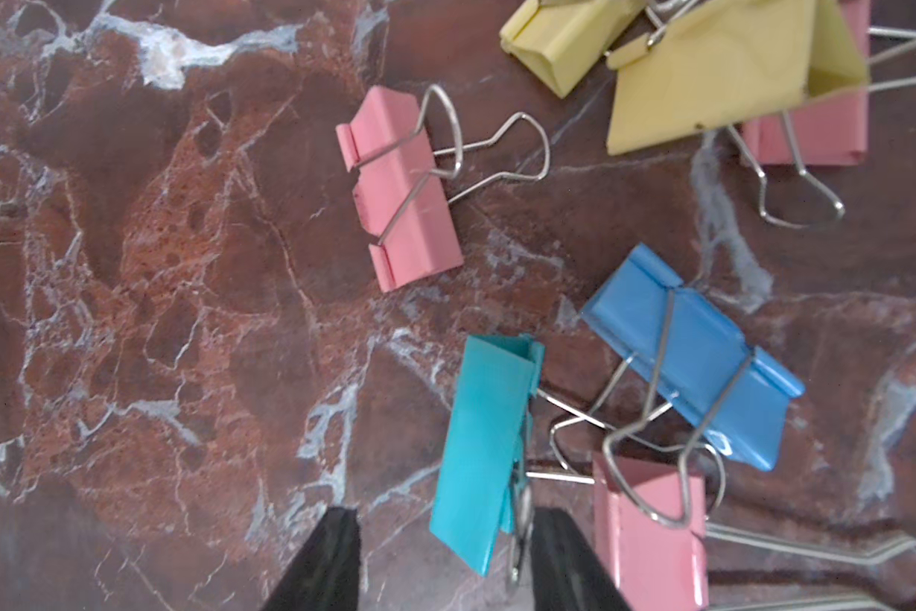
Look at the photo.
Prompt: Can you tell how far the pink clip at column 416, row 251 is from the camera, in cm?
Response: Roughly 14.0 centimetres from the viewpoint.

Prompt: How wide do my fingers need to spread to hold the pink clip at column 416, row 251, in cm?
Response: I'd say 2.6 centimetres.

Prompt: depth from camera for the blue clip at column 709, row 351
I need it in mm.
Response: The camera is 124 millimetres from the blue clip at column 709, row 351.

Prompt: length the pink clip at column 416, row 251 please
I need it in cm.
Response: It's 5.1 centimetres long.

